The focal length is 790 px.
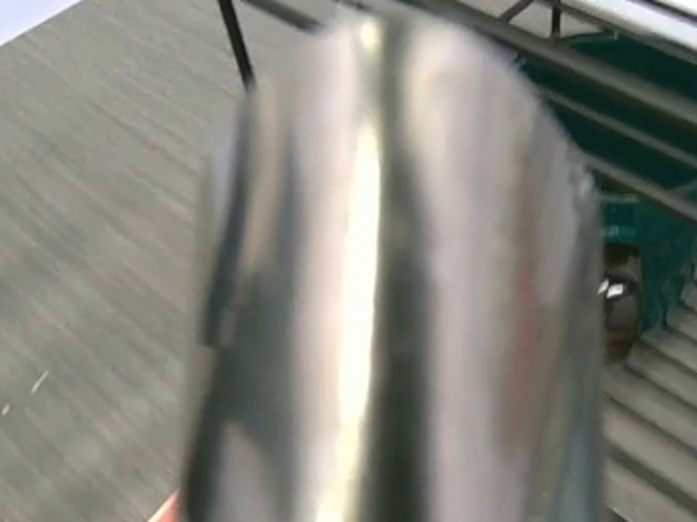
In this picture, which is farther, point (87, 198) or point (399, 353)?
point (87, 198)

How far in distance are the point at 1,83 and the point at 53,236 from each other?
145 millimetres

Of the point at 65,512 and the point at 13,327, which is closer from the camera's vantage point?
the point at 65,512

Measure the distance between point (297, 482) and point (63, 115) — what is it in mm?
453

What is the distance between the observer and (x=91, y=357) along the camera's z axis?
1.178ft

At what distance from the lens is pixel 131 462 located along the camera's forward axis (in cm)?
32.0

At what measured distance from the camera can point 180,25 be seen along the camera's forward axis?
52.2 centimetres

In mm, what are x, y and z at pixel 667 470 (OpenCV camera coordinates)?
(117, 77, 273)

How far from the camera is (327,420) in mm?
66

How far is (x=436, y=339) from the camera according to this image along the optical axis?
0.229 ft

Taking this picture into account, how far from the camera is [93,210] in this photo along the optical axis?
1.384 ft

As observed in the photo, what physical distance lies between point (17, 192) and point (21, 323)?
91mm

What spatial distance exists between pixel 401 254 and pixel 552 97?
21.3 cm

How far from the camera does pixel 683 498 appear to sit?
0.867 feet

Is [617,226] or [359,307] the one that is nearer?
[359,307]

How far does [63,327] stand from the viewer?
37.3cm

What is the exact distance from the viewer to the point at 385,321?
0.070 m

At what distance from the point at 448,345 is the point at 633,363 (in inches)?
10.21

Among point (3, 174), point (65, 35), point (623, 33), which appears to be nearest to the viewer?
point (623, 33)

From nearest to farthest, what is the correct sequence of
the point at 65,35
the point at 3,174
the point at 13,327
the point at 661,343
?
the point at 661,343 < the point at 13,327 < the point at 3,174 < the point at 65,35

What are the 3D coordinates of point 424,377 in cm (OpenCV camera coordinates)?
(0.7, 1.0, 6.8)

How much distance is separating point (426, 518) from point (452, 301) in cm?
2.0

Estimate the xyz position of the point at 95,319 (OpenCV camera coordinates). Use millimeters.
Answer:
(-114, 27, 374)
